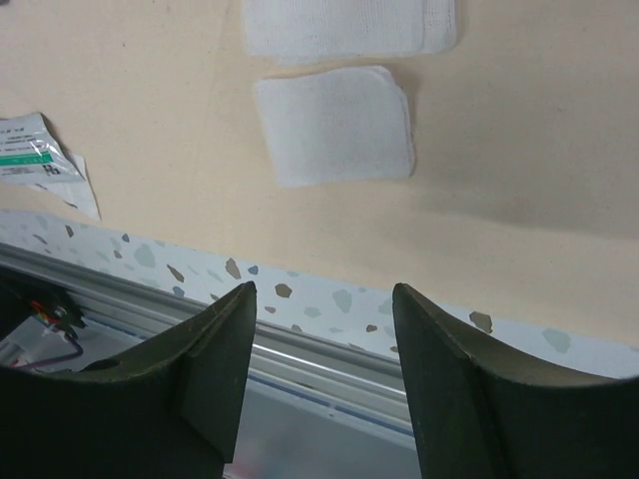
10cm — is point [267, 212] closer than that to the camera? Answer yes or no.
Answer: No
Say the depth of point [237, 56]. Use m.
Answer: I'd say 0.161m.
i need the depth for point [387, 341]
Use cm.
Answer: 25.8cm, roughly.
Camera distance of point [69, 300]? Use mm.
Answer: 451mm or so.
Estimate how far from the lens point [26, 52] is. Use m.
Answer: Close to 0.209m.
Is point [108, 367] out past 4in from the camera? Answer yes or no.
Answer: No
